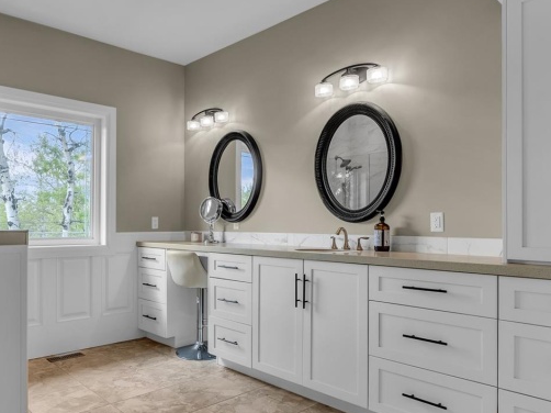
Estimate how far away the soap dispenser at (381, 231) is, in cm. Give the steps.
Edges: (382, 211), (381, 251)
Real size ≈ 25.3 cm
Size in the image = sqrt((382 - 381)^2 + (251 - 211)^2) = 40 px
Focal length ≈ 430 px
Depth = focal length * real size / size in the image = 430 * 25.3 / 40 = 272.0 cm
